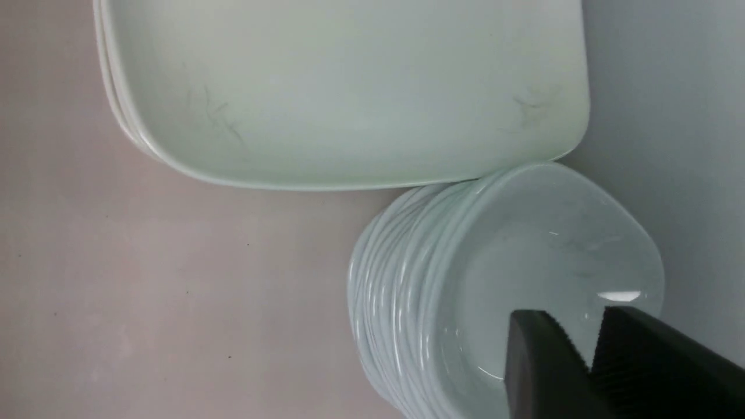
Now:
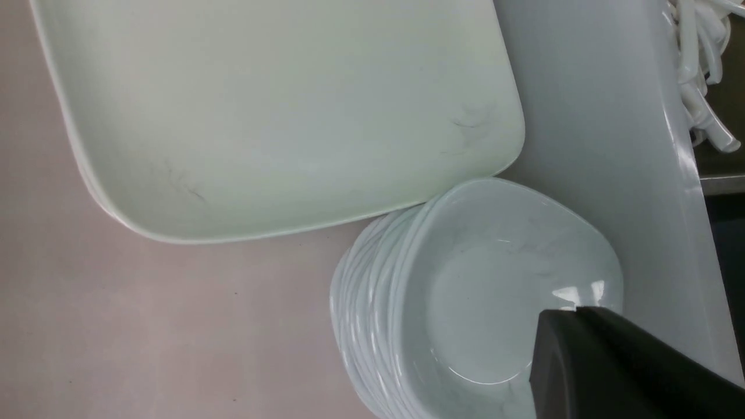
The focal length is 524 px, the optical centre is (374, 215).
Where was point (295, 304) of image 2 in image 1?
[310, 264]
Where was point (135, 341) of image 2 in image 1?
[137, 279]
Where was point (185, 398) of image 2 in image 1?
[183, 347]
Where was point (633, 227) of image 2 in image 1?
[685, 239]
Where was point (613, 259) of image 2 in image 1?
[659, 270]
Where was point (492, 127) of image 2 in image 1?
[554, 109]
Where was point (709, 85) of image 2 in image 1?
out of view
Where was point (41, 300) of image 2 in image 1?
[40, 219]
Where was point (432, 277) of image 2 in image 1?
[469, 261]
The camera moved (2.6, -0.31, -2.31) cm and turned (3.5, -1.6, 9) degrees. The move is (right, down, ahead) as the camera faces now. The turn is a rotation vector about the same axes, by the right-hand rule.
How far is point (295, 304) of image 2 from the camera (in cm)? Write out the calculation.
Same point in image 1: (310, 264)
Lens distortion: small
Without the rotation = (310, 264) rotated by (-3.5, 1.6, -9) degrees = (335, 305)
Shift in x = 335 − 295 = 40 px
Pixels from centre = 335 − 374 = -39 px
Depth = (focal length × move right − pixels from centre × move ahead) ÷ shift = (524 × 2.6 − (-39) × (-2.31)) ÷ 40 = (1362.4 − 90.09) ÷ 40 = 1272.31 ÷ 40 = 31.8 cm
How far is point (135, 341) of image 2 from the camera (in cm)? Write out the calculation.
Same point in image 1: (137, 279)
Lens distortion: small
Without the rotation = (137, 279) rotated by (-3.5, 1.6, -9) degrees = (167, 346)
Shift in x = 167 − 135 = 32 px
Pixels from centre = 167 − 374 = -207 px
Depth = (focal length × move right − pixels from centre × move ahead) ÷ shift = (524 × 2.6 − (-207) × (-2.31)) ÷ 32 = (1362.4 − 478.17) ÷ 32 = 884.23 ÷ 32 = 27.6 cm
